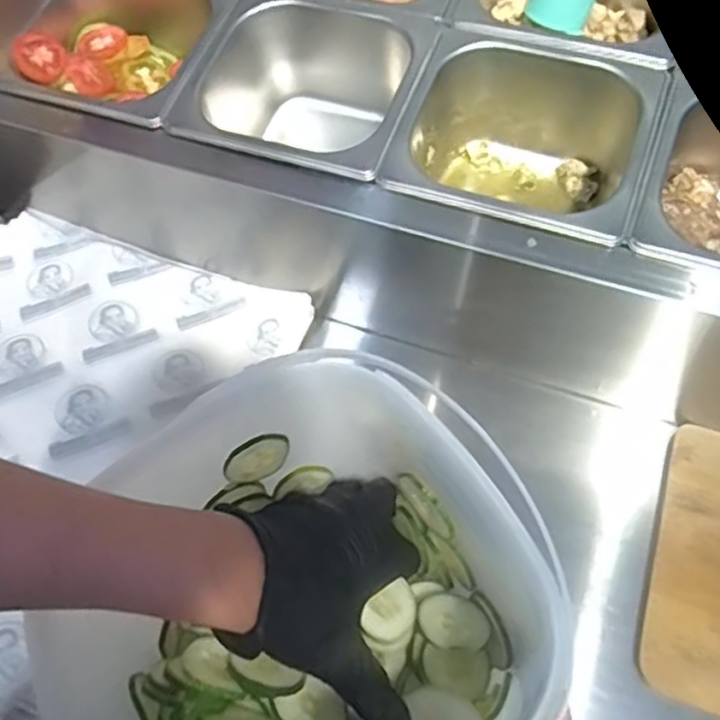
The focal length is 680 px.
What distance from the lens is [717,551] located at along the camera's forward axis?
475mm

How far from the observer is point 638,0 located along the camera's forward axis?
0.625 m

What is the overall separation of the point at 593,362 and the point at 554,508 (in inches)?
4.78

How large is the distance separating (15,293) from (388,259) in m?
0.340

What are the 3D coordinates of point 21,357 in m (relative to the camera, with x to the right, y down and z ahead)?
(-0.288, -0.003, 0.575)

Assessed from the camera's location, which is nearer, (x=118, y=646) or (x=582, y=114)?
(x=118, y=646)

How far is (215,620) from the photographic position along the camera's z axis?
31.5 cm

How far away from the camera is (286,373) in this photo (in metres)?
0.368

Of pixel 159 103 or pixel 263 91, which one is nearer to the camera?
pixel 159 103

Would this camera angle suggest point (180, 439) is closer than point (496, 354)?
Yes

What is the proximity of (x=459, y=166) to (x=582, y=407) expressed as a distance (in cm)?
23.5

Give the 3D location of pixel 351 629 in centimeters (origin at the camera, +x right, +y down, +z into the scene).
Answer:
(-0.5, 14.4, 36.0)

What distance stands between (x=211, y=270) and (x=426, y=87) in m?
0.248

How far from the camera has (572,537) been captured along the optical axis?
53.9 centimetres

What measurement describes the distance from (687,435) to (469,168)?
28.7cm

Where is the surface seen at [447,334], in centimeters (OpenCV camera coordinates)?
(7.6, -2.2, 58.6)

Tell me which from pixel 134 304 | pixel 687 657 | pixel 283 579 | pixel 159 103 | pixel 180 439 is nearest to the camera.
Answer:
pixel 283 579

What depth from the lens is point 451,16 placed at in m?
0.542

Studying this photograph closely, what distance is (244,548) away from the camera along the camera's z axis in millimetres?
322

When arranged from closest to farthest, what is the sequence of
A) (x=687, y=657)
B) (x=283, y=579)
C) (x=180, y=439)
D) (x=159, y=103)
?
1. (x=283, y=579)
2. (x=180, y=439)
3. (x=687, y=657)
4. (x=159, y=103)

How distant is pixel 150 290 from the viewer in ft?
2.003

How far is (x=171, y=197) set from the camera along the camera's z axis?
64.3 centimetres

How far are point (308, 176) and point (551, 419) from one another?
273 mm
